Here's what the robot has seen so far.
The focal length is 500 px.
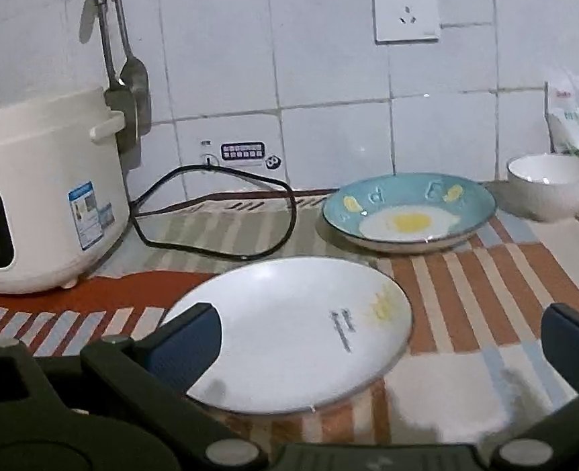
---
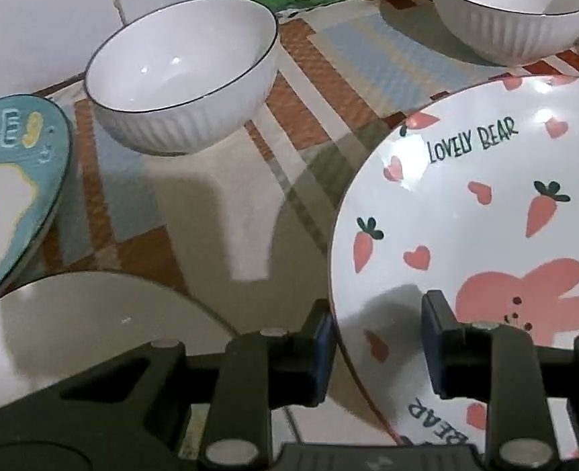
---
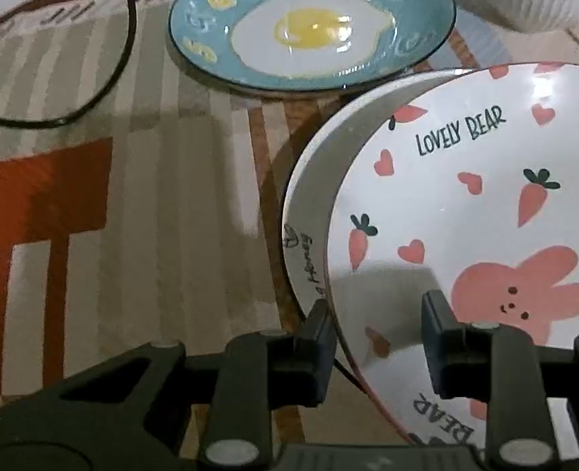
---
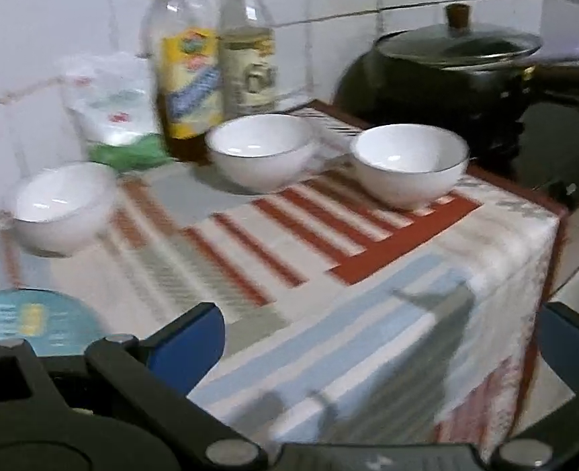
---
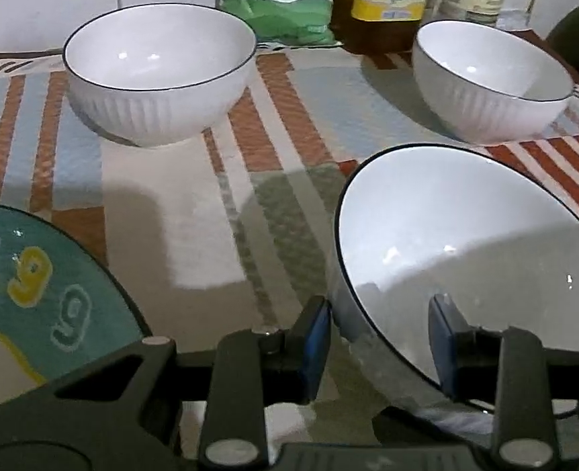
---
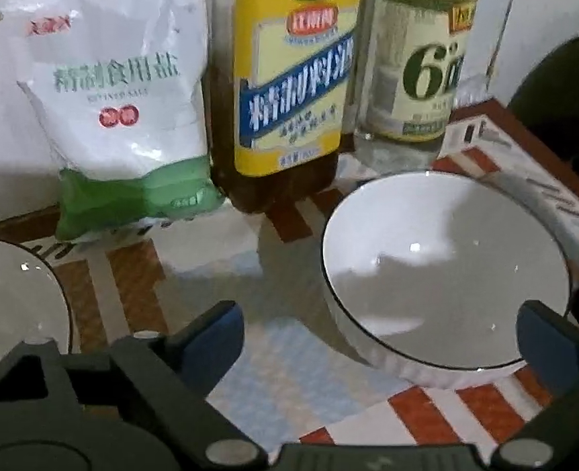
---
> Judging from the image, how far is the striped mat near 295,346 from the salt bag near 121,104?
Roughly 15.6 centimeters.
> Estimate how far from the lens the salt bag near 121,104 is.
Roughly 25.4 centimeters.
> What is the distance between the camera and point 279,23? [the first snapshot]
Roughly 61.5 centimeters.
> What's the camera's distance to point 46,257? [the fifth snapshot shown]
Roughly 18.1 centimeters.
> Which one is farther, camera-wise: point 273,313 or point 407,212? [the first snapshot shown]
Point 407,212.
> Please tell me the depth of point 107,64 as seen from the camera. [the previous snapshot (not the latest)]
Roughly 29.8 centimeters.
